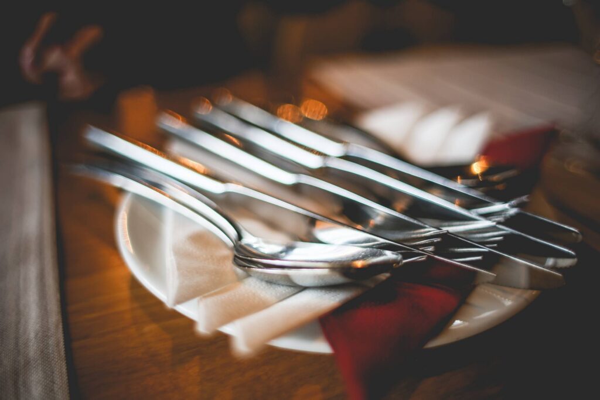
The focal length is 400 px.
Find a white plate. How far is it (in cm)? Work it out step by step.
Position in the image: (310, 335)
Endpoints: (118, 245), (505, 320)
Apparent size = √((505 − 118)² + (320 − 245)²) = 394 px
True size ≈ 17.0 cm
Distance = focal length × true size / apparent size = 400 × 17.0 / 394 = 17.3 cm
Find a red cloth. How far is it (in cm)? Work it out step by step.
Position in the image: (520, 147)
Endpoints: (486, 157), (552, 137)
Apparent size = √((552 − 486)² + (157 − 137)²) = 69 px
True size ≈ 4.8 cm
Distance = focal length × true size / apparent size = 400 × 4.8 / 69 = 27.8 cm
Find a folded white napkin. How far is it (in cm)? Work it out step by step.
Position in the image: (239, 290)
Endpoints: (167, 257), (316, 317)
Apparent size = √((316 − 167)² + (317 − 257)²) = 161 px
True size ≈ 6.7 cm
Distance = focal length × true size / apparent size = 400 × 6.7 / 161 = 16.6 cm
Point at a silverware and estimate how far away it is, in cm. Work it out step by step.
Position in the image: (361, 206)
Endpoints: (160, 122), (559, 284)
Apparent size = √((559 − 160)² + (284 − 122)²) = 431 px
True size ≈ 23.4 cm
Distance = focal length × true size / apparent size = 400 × 23.4 / 431 = 21.7 cm
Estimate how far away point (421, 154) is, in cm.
30.0
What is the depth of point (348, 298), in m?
0.165
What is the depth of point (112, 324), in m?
0.189
